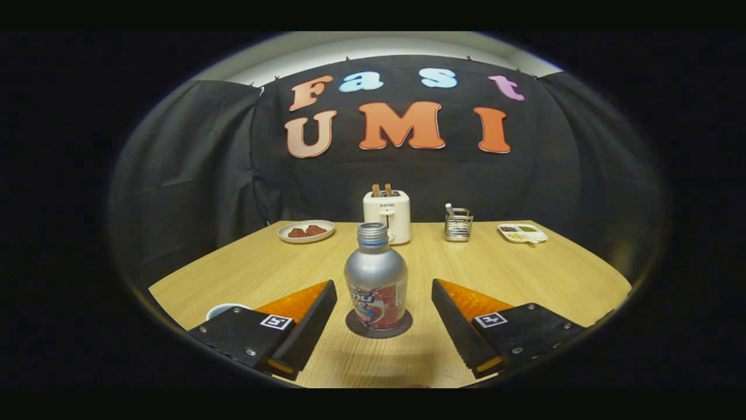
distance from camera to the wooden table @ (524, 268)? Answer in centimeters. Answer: about 35.0 centimeters
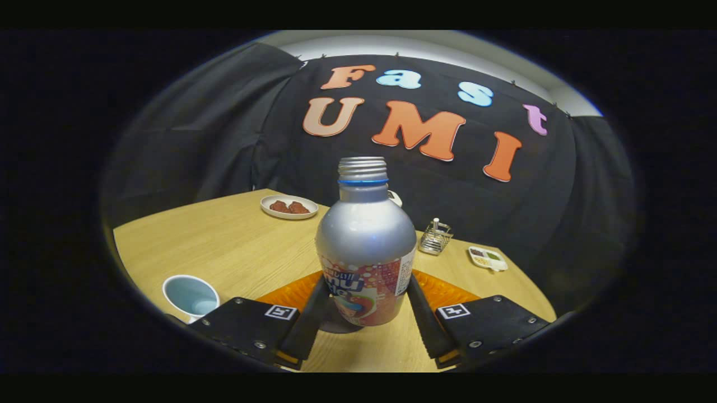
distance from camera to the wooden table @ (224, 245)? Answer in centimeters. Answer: about 31.7 centimeters
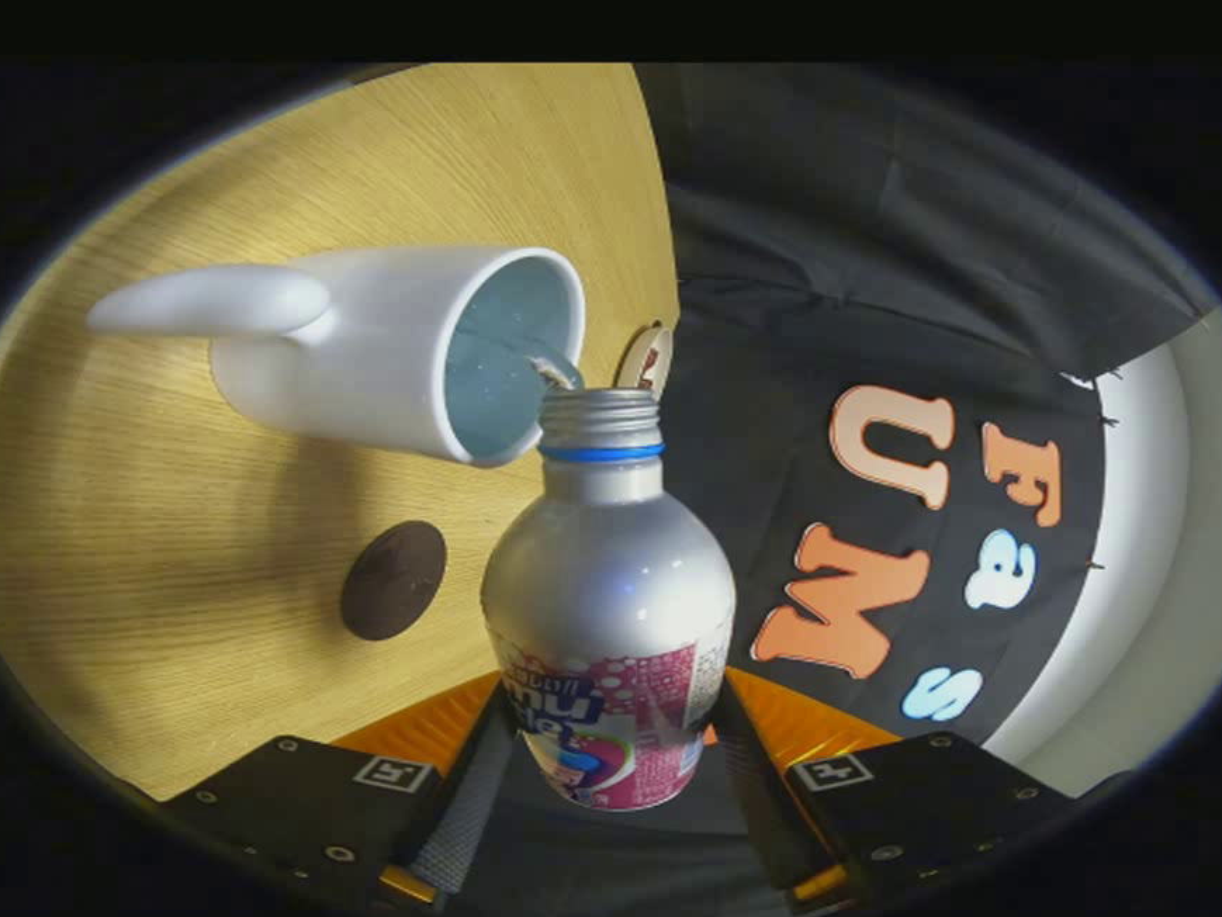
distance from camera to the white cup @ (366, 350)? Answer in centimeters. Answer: about 8.5 centimeters
